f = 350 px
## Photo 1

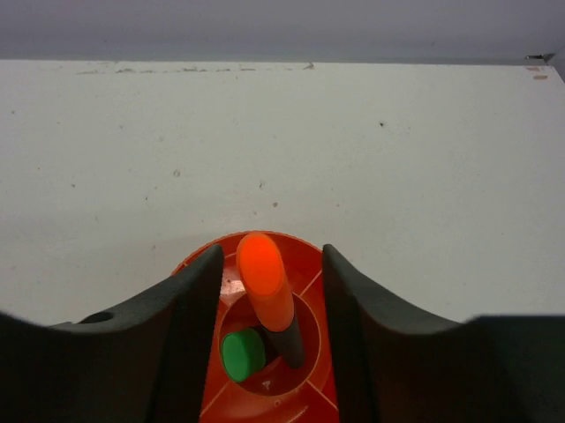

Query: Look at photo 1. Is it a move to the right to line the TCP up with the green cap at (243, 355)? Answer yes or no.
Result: No
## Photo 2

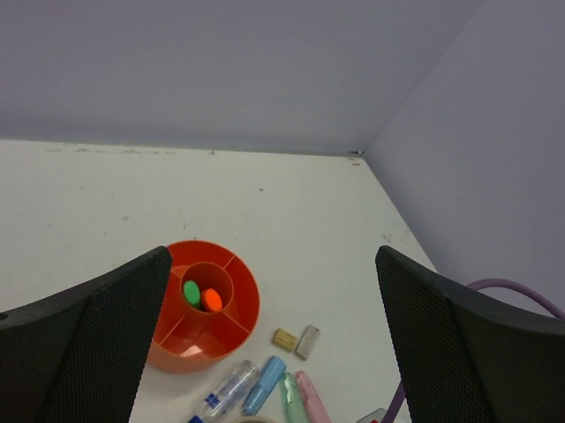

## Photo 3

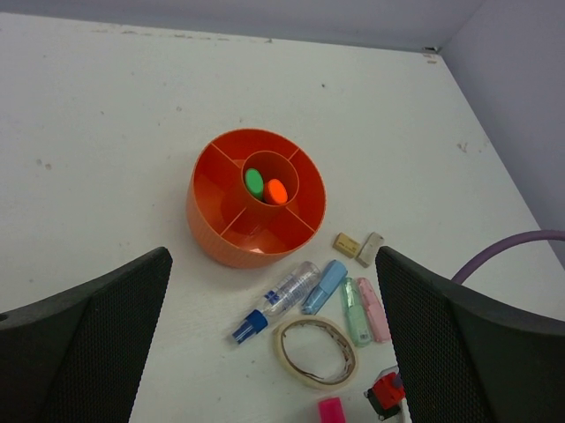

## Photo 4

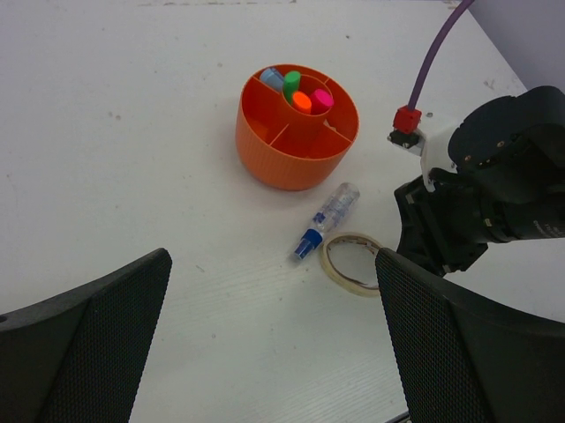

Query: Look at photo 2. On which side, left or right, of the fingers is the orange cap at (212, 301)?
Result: Left
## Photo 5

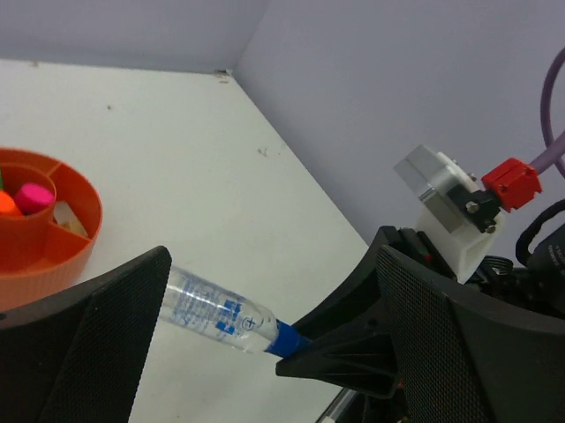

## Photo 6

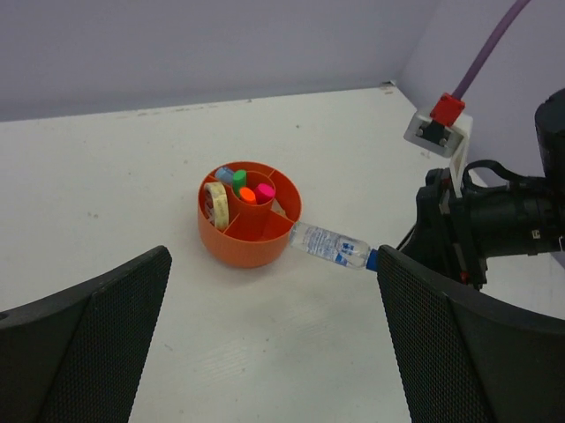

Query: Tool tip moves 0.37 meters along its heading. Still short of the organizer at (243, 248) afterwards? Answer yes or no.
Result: No
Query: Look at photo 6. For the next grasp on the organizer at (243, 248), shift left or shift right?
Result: Left
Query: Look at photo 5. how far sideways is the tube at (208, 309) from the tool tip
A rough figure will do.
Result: Left 0.04 meters
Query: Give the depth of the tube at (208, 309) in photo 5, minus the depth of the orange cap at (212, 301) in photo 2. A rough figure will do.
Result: -0.17 meters
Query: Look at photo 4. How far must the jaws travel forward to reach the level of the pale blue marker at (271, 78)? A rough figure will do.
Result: 0.32 meters
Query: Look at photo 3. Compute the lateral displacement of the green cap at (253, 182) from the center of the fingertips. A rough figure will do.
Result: Left 0.02 meters
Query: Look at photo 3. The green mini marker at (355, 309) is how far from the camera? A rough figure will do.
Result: 0.44 meters
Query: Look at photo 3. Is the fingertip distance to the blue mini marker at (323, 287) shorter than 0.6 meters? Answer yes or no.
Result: Yes
